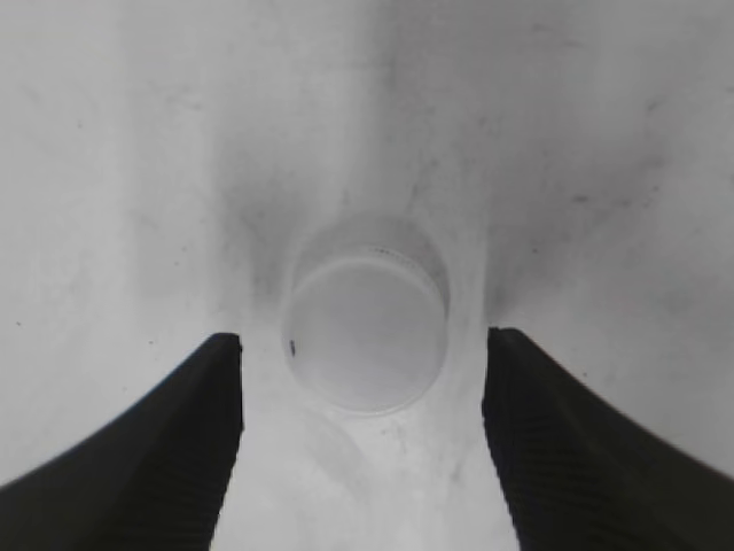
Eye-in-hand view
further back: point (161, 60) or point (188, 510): Point (161, 60).
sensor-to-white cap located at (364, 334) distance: 13.9 centimetres.
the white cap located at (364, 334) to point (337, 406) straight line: 2.1 centimetres.
